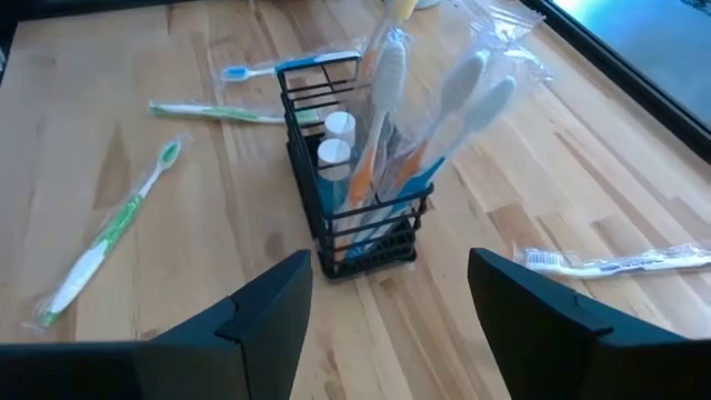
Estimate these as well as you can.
Q: Which way is the toothbrush @ (87,265), left or right of the gripper jaws?
A: left
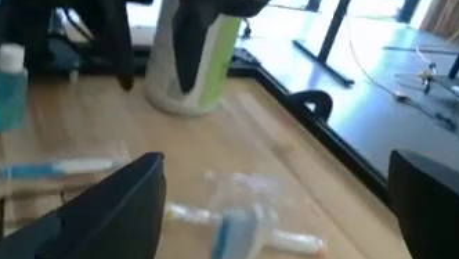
Q: Which way is the small blue bottle @ (7,81), left or right of the gripper jaws?
A: left
